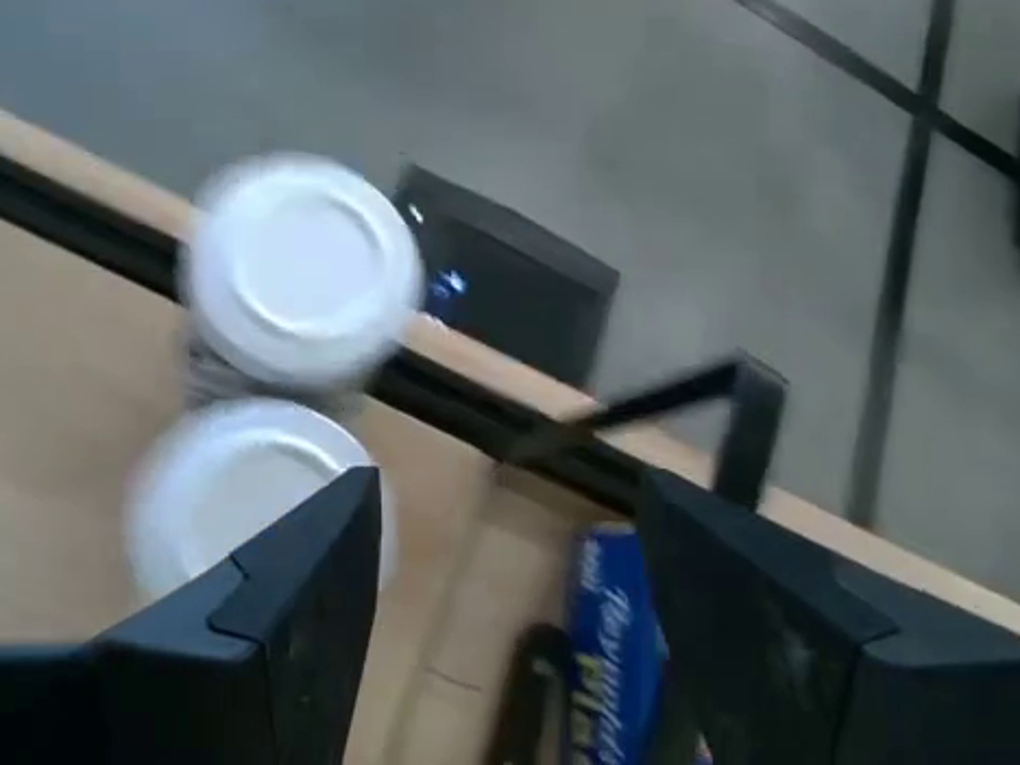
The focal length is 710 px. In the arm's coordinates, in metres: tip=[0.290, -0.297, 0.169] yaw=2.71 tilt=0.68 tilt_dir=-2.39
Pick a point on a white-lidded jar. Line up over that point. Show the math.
White-lidded jar: pixel (299, 264)
Where the gripper would land: (358, 533)
Error right in the image: about -0.033 m
Error up in the image: about 0.047 m
Image right, in the arm's axes = (cos(yaw), sin(yaw)) = (cos(2.71), sin(2.71)) = (-0.908, 0.418)
Image up, in the arm's axes = (-sin(yaw), cos(yaw)) = (-0.418, -0.908)
Move = error right * image right + error up * image up = -0.033 * (-0.908, 0.418) + 0.047 * (-0.418, -0.908) = (0.010, -0.056) m
Goal = tip + move = (0.290, -0.297) + (0.010, -0.056) = (0.300, -0.353) m
Length of the move = sqrt(0.010^2 + (-0.056)^2) = 0.057 m
Lined up before moving (within 0.02 m)? 0.057 >= 0.02, so no
